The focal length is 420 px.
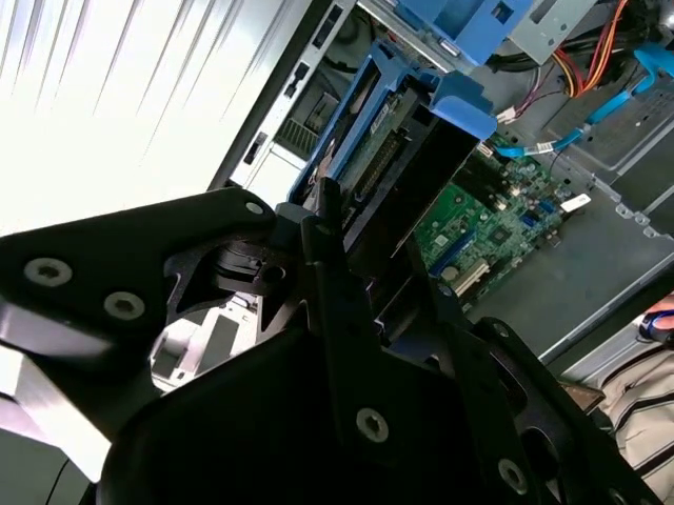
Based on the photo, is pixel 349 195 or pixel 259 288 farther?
pixel 349 195

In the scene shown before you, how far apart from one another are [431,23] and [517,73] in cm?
20.3

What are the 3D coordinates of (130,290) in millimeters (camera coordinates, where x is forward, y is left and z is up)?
(71, 35, -7)

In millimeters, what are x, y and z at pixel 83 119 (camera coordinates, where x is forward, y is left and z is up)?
(278, 170, 88)

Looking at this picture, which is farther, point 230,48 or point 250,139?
point 250,139

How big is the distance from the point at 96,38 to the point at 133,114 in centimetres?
4.7

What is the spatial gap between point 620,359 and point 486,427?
0.692m

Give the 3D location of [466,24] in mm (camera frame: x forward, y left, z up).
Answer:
(248, -78, 136)

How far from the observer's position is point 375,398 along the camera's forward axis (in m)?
0.072

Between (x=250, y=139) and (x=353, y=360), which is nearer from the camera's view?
(x=353, y=360)

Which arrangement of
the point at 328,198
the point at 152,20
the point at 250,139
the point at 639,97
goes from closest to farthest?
the point at 328,198 < the point at 152,20 < the point at 250,139 < the point at 639,97

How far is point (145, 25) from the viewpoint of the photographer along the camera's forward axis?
0.806ft

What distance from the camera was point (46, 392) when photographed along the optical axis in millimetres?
65

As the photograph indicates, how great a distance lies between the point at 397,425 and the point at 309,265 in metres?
0.042

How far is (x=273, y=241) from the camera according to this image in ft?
0.353

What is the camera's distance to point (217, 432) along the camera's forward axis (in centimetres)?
6.1

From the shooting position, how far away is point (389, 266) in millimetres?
141

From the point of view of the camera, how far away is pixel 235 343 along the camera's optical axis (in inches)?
21.06

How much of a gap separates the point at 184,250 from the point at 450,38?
232 millimetres

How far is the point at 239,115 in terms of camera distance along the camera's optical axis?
0.905 feet

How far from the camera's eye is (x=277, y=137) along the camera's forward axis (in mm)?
299

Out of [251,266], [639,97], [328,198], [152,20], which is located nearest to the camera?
[251,266]

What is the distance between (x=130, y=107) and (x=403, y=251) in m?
0.229
